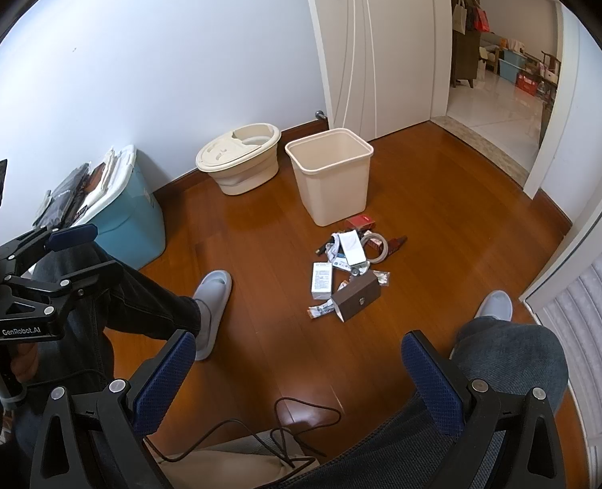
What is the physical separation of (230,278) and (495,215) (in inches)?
41.56

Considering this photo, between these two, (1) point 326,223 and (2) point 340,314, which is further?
(1) point 326,223

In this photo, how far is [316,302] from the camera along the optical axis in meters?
0.699

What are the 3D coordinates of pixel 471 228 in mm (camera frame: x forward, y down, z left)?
(769, -72, -638)

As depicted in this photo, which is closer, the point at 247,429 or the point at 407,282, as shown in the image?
the point at 247,429

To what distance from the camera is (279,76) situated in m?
0.976

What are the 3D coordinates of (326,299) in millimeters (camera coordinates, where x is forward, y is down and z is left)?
(701, 158, -75)

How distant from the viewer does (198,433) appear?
48.5 cm

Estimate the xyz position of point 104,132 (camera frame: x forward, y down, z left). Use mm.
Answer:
(746, -513, 852)

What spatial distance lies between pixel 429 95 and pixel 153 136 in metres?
1.497

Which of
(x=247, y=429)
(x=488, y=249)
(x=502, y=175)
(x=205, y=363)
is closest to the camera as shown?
(x=247, y=429)

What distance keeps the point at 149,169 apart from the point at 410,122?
142.7 cm

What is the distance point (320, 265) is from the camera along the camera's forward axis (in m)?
0.697

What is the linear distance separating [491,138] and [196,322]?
6.055 feet

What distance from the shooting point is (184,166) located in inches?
43.17

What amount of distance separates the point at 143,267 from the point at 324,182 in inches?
31.97

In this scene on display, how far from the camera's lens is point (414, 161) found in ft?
3.408

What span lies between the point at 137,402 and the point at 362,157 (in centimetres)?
72.2

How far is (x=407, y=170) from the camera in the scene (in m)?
1.007

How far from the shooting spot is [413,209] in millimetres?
863

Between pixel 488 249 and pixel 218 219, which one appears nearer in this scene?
pixel 488 249

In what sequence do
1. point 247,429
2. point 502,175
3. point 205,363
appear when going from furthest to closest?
point 502,175 > point 205,363 > point 247,429

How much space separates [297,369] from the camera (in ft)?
1.914
